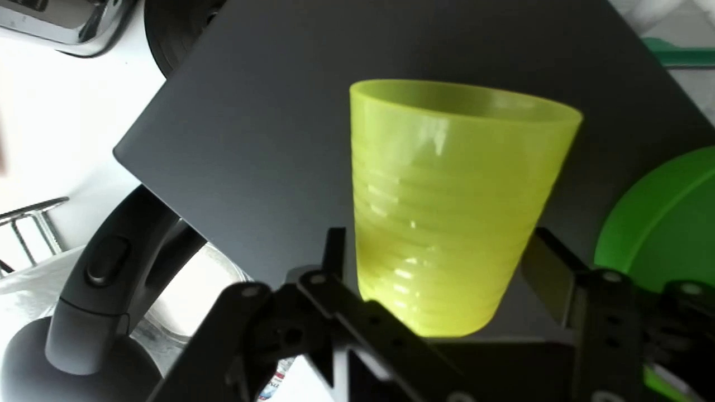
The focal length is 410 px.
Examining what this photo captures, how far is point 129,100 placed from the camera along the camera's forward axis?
0.391m

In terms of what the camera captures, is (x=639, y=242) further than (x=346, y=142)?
No

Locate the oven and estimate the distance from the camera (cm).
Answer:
[252,168], 20.0 cm

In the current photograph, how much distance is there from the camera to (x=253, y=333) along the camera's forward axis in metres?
0.102

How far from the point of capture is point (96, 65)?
1.258 ft

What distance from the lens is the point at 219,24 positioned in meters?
0.182

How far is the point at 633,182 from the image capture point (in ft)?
0.595

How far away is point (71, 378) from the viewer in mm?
253

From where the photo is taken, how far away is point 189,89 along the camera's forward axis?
0.192 metres

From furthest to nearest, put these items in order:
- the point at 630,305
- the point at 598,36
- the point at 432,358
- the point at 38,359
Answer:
the point at 38,359, the point at 598,36, the point at 630,305, the point at 432,358

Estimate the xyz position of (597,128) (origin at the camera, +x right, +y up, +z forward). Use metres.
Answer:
(0.102, 0.033, 0.176)

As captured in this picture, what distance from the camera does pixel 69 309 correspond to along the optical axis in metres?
0.243

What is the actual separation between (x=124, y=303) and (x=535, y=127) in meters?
0.252

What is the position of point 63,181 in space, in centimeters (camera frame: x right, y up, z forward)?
(-31.0, 2.4, 42.7)

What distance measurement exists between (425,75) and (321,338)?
12.0 centimetres

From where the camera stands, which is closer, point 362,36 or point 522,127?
point 522,127

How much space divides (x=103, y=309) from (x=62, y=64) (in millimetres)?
273

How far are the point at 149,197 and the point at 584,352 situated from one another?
0.268 meters
